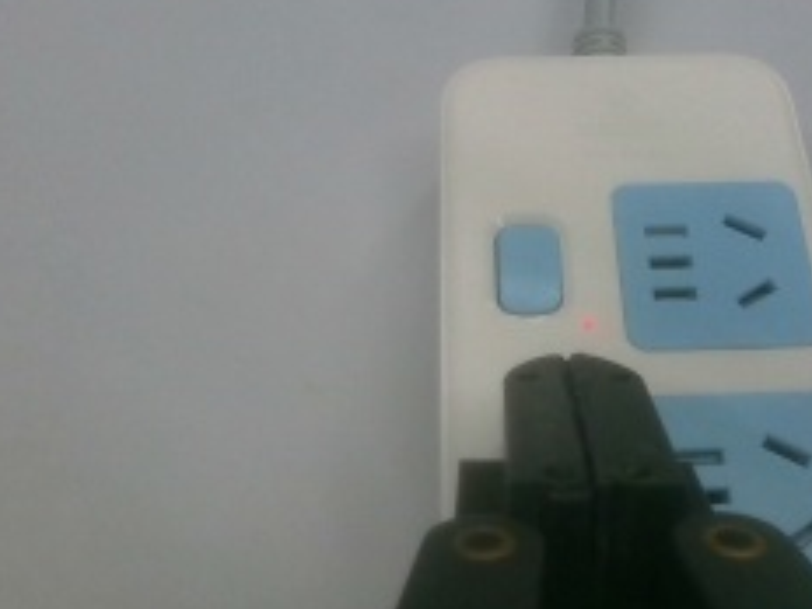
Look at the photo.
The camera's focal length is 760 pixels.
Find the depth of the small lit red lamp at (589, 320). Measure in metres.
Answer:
The camera is 0.13 metres from the small lit red lamp at (589, 320).
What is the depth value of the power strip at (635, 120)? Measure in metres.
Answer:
0.15 metres.
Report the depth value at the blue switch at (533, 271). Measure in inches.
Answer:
5 inches, roughly.
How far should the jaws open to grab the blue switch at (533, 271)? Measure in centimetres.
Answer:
About 1 centimetre.
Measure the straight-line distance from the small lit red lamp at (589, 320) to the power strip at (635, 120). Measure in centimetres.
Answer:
It's about 5 centimetres.
